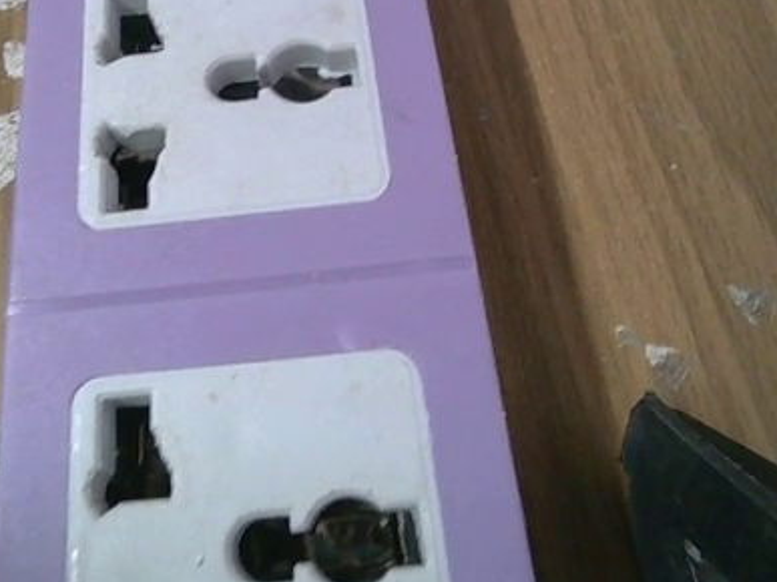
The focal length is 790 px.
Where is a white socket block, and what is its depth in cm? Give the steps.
Pixel: (270, 438)
Opposite edges: (69, 509), (438, 509)
Size in the image = 438 − 69 = 369 px
Physical size ≈ 3.4 cm
Depth = focal length × physical size / size in the image = 790 × 3.4 / 369 = 7.3 cm
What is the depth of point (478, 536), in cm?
6.9
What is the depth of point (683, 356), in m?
0.10
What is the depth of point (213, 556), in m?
0.07
